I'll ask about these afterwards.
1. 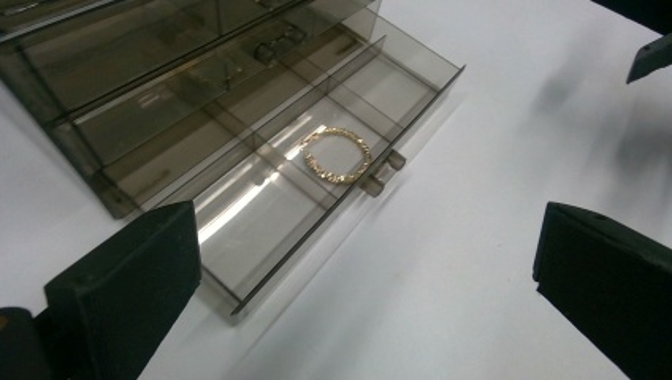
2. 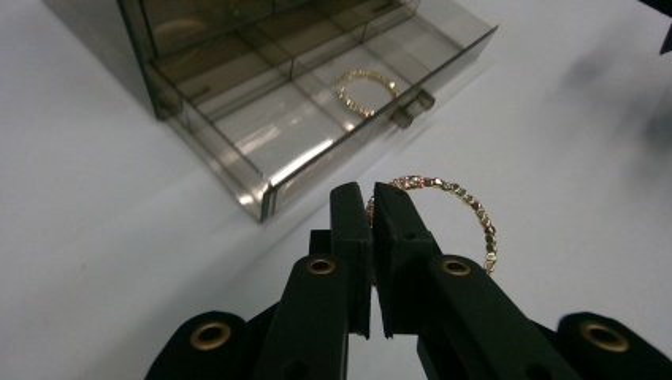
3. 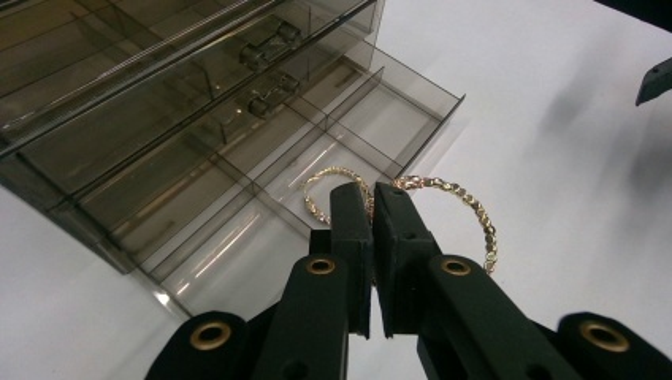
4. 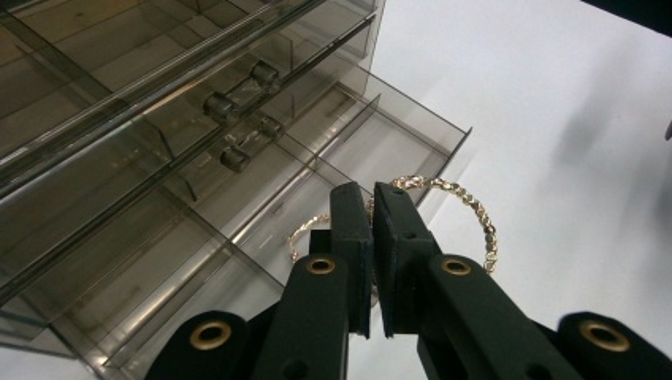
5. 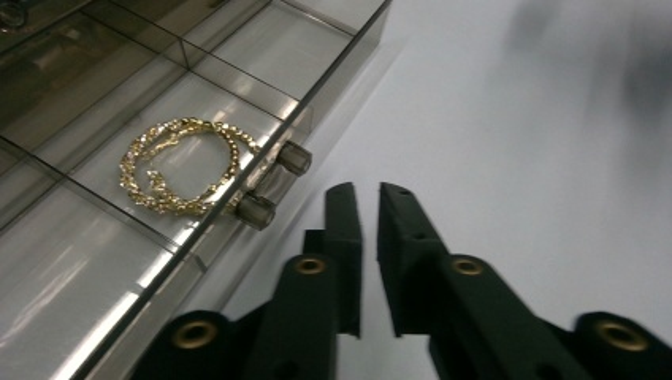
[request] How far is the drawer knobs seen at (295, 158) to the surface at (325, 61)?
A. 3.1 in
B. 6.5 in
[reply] A
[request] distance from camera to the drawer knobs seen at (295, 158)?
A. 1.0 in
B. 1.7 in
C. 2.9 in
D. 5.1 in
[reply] D
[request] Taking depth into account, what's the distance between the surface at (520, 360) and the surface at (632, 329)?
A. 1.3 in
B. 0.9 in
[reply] B
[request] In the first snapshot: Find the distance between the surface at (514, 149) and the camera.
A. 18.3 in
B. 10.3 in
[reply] B
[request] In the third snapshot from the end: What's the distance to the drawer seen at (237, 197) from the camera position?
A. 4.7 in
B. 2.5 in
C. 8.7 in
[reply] C
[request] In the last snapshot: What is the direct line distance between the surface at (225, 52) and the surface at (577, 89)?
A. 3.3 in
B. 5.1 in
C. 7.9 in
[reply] C
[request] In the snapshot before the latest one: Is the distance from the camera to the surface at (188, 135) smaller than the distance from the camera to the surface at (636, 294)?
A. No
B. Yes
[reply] B
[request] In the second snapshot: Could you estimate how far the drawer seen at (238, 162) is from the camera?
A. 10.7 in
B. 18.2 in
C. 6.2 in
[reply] C
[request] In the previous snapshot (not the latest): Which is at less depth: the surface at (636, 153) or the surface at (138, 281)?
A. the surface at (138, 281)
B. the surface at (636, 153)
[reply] A
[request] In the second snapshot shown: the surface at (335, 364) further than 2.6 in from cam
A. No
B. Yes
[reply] A
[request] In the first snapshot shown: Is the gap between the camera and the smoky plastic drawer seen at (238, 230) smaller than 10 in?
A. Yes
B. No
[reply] A
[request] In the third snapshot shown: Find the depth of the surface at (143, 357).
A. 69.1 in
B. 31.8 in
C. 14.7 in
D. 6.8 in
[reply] D
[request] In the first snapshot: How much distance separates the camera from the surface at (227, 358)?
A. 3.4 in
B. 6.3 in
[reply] B
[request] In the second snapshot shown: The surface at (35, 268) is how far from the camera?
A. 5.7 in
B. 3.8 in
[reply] A
